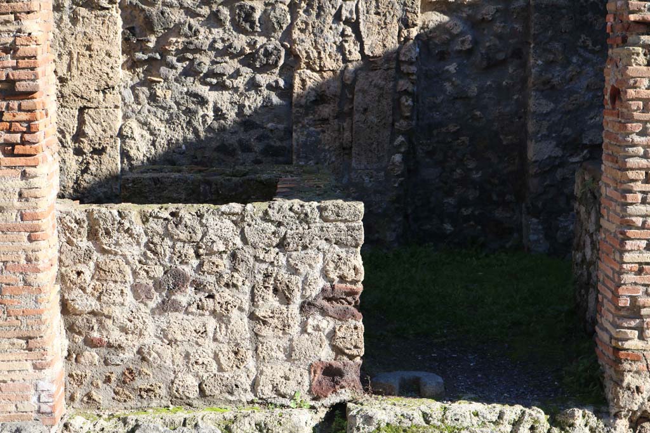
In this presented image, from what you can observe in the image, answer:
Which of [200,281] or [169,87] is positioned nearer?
[200,281]

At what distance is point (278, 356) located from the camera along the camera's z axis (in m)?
4.61

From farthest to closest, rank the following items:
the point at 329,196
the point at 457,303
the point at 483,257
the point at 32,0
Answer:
the point at 483,257 → the point at 457,303 → the point at 329,196 → the point at 32,0

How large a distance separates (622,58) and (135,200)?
3528 millimetres

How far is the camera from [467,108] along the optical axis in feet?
24.6

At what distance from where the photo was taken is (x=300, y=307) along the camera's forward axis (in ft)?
15.0

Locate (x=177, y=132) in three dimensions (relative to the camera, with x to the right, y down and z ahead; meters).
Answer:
(-1.25, -0.71, 7.12)

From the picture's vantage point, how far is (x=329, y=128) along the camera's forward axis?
7.26 meters

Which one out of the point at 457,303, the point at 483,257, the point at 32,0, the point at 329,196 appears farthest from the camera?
the point at 483,257

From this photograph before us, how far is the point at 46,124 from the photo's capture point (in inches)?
171

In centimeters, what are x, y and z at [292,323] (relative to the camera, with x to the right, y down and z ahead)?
(-18, 58, 458)

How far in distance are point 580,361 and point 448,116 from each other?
302 cm

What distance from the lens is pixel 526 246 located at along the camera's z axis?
770 cm

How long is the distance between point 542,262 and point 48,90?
462 cm

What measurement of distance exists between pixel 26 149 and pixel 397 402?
2.37 meters

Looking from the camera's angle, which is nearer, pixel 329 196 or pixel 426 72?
pixel 329 196

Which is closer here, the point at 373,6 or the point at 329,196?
the point at 329,196

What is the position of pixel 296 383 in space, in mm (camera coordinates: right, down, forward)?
(-159, 919, 4637)

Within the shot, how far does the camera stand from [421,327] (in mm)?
5934

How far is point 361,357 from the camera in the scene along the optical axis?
4.82 meters

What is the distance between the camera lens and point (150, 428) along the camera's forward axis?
4.42 metres

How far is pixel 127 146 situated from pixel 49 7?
2.78m

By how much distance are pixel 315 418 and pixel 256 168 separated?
2.17 m
